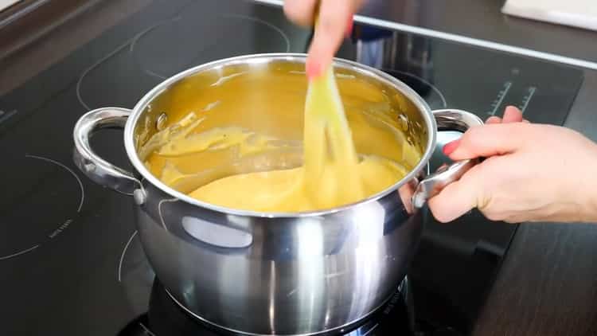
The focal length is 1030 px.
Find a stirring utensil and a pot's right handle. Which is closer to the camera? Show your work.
Stirring utensil: at (329, 142), depth ≈ 72.1 cm
Pot's right handle: at (455, 167), depth ≈ 64.9 cm
Comparison: 64.9 < 72.1
Closer: pot's right handle
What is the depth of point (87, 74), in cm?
93.8
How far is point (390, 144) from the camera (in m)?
0.782
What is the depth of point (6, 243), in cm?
74.8
